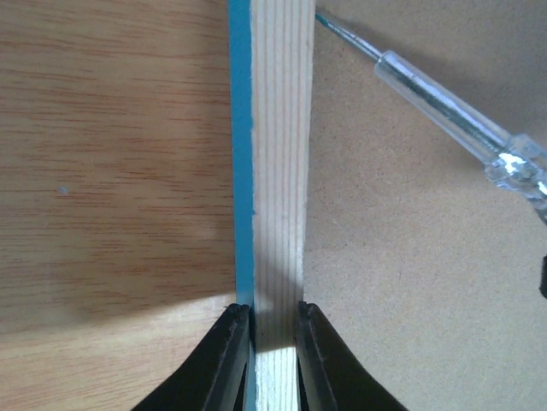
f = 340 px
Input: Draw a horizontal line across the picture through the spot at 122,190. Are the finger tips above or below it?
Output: Below.
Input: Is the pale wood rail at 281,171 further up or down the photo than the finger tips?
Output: Up.
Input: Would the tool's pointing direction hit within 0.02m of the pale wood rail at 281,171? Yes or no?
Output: No.
